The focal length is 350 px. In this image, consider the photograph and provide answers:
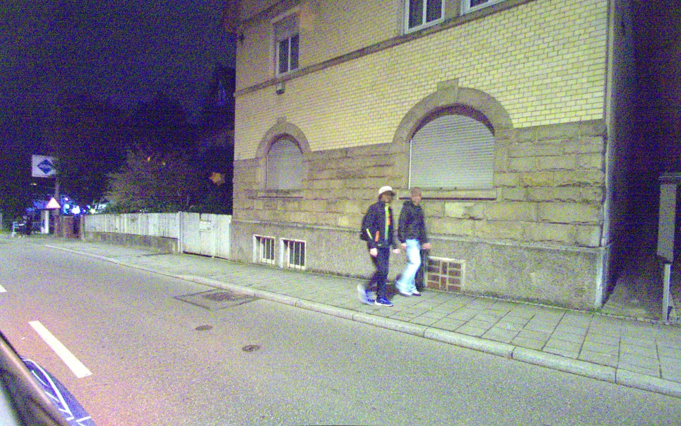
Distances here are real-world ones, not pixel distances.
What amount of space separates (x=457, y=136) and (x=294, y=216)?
4.43 meters

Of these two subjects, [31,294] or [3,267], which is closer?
[31,294]

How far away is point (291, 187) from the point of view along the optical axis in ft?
31.2

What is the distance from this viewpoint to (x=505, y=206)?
5.73m

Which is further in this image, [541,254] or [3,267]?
[3,267]

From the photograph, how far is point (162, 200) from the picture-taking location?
17.5 metres

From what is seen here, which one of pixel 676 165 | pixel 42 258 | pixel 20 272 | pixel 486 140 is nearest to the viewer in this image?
pixel 486 140

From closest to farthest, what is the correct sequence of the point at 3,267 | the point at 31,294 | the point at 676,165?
the point at 31,294
the point at 676,165
the point at 3,267

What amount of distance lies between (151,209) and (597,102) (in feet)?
53.2

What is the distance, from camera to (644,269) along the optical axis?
7778mm

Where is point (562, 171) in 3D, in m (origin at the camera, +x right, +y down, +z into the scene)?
(3.35, -0.57, 5.23)

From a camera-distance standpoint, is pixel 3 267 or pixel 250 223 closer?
pixel 250 223

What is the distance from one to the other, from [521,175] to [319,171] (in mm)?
4443

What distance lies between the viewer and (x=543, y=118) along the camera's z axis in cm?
538

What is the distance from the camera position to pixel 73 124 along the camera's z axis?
27.5 meters

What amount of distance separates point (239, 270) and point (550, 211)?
7.08 metres

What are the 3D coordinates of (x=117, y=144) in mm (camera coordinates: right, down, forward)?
(-17511, -5268, 28526)

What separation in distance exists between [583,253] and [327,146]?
5.45 metres

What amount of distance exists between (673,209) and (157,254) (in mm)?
16285

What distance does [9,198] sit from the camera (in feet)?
125

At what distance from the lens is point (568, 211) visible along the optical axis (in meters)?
5.19

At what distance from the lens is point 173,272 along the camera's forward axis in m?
9.13

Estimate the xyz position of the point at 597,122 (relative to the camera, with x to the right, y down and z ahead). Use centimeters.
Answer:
(365, -120, 491)
